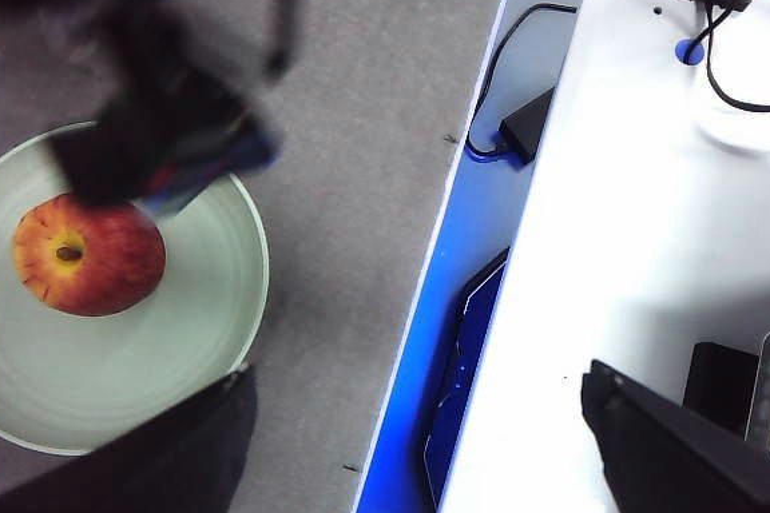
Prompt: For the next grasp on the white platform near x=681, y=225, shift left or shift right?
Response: right

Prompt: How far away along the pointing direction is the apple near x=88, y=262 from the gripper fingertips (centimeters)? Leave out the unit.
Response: 19.8

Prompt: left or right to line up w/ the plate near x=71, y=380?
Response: left

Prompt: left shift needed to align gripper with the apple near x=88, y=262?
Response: yes

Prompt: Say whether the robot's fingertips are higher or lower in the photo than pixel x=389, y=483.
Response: higher

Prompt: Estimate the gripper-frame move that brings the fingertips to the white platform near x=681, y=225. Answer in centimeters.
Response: 16.8 to the right, 4.5 down, 26.3 forward

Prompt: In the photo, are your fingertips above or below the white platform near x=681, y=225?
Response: below

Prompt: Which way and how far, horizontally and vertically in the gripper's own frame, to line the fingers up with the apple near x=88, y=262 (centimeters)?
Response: 18.2 to the left, 4.7 down

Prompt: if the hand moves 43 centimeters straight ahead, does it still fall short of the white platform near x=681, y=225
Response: no

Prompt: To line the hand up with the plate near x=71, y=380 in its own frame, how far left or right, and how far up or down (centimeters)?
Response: 20.8 to the left, 12.2 down

